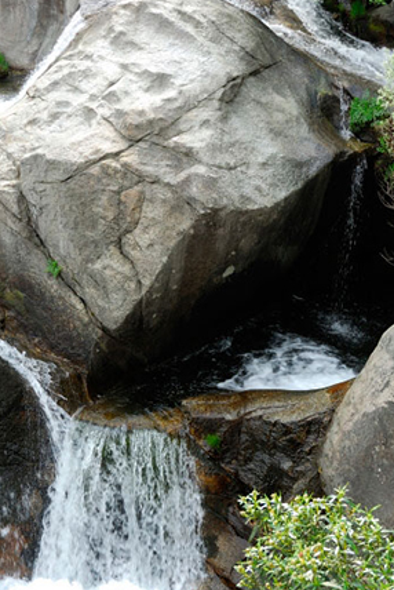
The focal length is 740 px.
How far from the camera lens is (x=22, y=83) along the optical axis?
1232cm

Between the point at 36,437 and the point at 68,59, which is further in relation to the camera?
the point at 68,59

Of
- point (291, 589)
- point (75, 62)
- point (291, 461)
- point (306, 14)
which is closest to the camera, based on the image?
point (291, 589)

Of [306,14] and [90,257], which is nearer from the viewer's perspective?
[90,257]

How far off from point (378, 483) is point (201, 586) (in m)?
2.25

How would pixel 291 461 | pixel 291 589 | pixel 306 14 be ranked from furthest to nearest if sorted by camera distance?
pixel 306 14 → pixel 291 461 → pixel 291 589

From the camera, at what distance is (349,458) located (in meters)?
6.98

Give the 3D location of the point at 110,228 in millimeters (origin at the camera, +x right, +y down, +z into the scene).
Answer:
(-956, -740, 8209)

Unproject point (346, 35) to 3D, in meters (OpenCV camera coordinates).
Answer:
(2.54, -4.42, 12.86)

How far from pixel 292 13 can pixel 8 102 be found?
5.08 metres

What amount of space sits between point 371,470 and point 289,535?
3.10 m

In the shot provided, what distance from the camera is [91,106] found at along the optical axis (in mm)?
8807

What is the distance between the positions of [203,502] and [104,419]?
4.53 feet

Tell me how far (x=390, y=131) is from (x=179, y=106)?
258 cm

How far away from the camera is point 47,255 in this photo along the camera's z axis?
8.56 metres

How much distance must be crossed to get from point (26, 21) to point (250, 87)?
5703mm

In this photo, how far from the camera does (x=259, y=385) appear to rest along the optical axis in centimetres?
867

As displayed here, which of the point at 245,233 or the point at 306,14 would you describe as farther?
the point at 306,14

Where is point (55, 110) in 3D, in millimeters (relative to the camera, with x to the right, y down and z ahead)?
(-1710, -2224, 8969)

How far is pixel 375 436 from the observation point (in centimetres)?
680

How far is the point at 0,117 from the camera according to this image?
9.62m

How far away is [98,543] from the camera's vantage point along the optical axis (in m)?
7.90

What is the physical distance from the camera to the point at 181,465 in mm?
7746
